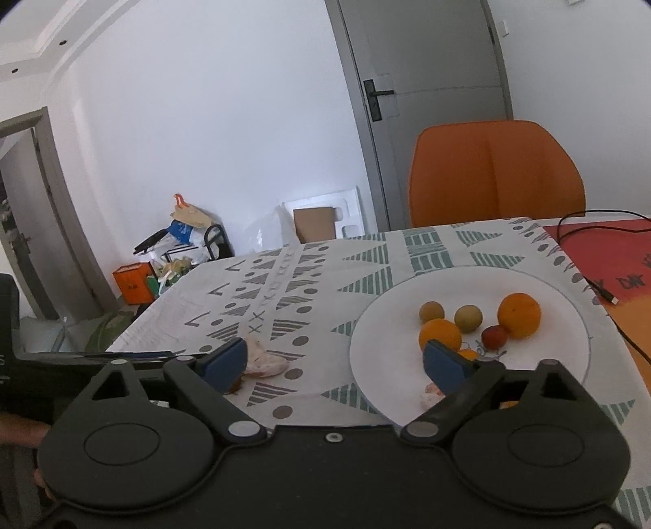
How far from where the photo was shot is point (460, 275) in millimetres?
301

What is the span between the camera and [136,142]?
1.712 meters

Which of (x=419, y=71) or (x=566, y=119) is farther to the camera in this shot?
(x=419, y=71)

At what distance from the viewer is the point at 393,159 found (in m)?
1.563

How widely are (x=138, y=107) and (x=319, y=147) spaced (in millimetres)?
1366

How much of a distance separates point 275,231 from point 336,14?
128.6 centimetres

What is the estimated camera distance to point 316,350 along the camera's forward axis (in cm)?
30.3

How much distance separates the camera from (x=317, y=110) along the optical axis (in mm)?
1501

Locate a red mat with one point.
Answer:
(601,252)

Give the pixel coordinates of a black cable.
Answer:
(599, 211)

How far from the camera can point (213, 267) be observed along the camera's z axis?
58.6cm

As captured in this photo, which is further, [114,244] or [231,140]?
[114,244]

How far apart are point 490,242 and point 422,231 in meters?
0.126

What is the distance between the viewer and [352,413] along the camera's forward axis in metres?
0.225

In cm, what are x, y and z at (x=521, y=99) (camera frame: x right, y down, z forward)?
(94.2, -84.8, 114.0)

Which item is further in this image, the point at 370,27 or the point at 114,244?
the point at 114,244

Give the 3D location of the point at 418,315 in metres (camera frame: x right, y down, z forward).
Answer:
(0.083, 0.047, 0.292)

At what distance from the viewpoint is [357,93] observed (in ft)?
4.645

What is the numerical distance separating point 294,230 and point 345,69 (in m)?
0.969
